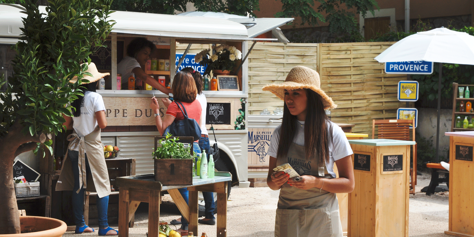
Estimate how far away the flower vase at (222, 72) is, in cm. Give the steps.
Opposite edges: (212, 72), (230, 70)
Physical span ≈ 26.4 cm
Apparent span = √((230 - 212)² + (72 - 70)²) = 18 px
Focal length ≈ 450 px
Depth = focal length × physical span / apparent span = 450 × 26.4 / 18 = 660.0 cm
